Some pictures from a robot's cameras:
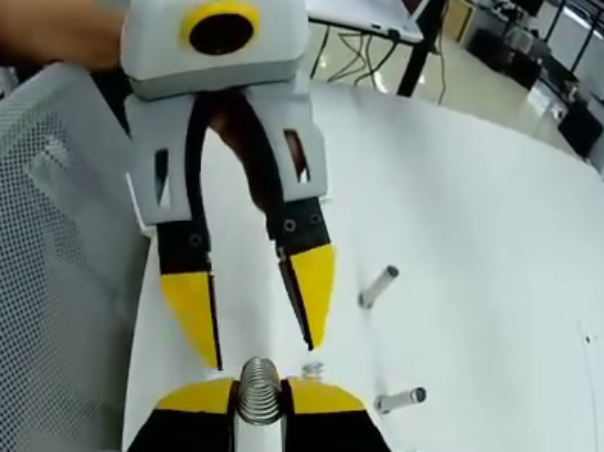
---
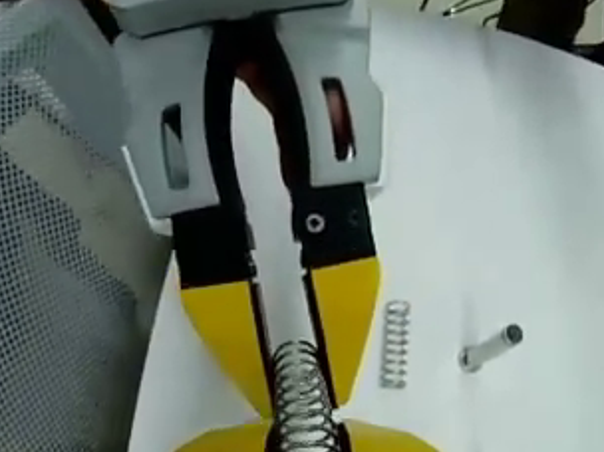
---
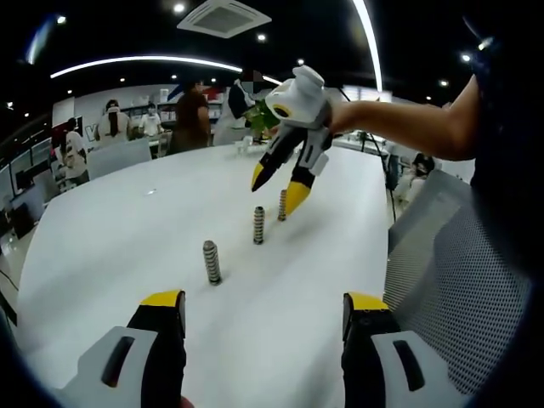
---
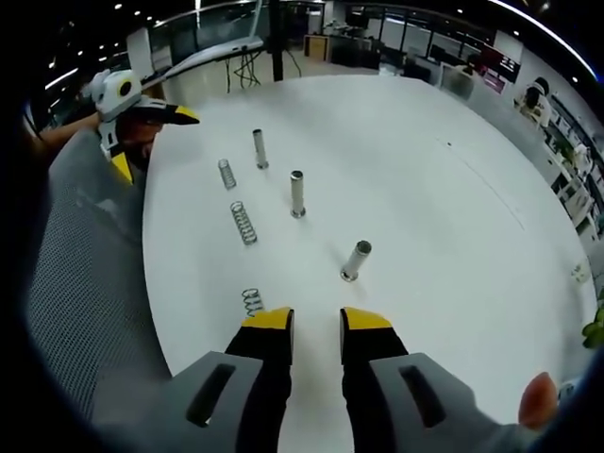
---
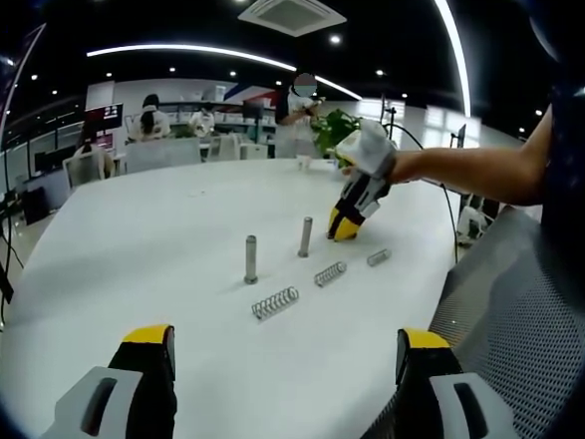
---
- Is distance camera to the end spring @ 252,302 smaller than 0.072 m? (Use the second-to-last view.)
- Nope
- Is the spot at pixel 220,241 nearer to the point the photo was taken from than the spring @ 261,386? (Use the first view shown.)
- Nope
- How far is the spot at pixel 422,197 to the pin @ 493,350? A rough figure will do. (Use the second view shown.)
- About 0.14 m
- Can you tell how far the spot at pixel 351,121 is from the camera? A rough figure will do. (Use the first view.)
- About 0.48 m
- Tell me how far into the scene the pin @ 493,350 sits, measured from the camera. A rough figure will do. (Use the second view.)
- About 0.20 m
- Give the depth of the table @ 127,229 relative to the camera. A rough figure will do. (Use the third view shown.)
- About 0.27 m
